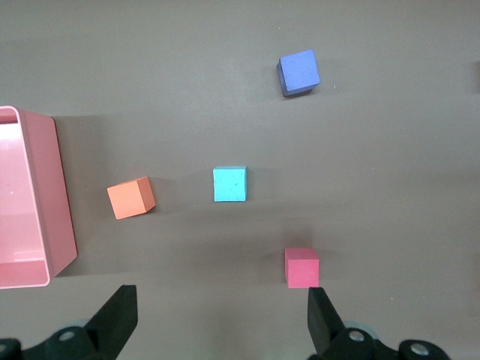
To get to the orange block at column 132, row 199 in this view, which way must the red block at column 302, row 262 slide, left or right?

Left.

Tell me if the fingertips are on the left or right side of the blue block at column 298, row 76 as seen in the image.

Left.

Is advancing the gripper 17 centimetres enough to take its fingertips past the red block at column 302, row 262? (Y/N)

N.

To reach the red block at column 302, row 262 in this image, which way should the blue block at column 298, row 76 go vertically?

Down.

